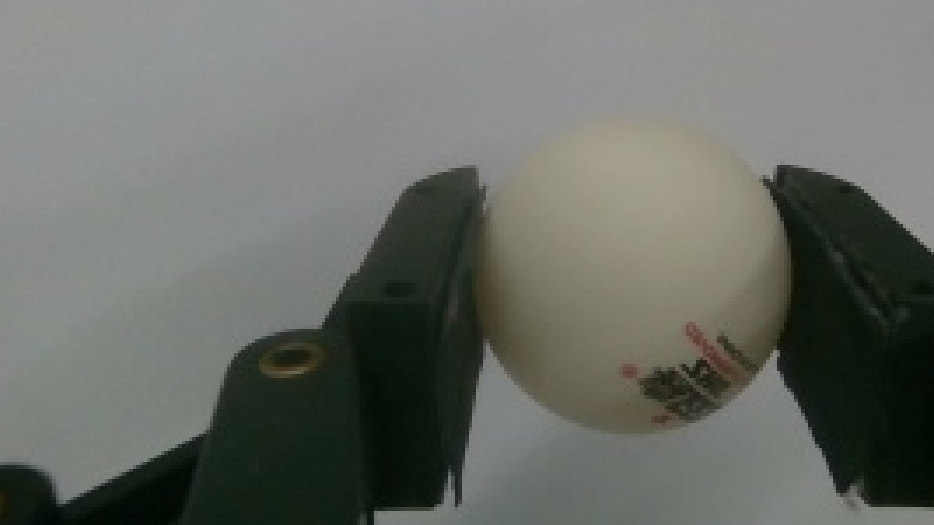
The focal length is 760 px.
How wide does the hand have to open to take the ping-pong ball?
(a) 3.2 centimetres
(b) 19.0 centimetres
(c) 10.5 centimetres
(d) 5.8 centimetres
a
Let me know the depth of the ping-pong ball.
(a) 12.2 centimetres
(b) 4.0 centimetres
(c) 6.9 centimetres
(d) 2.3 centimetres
c
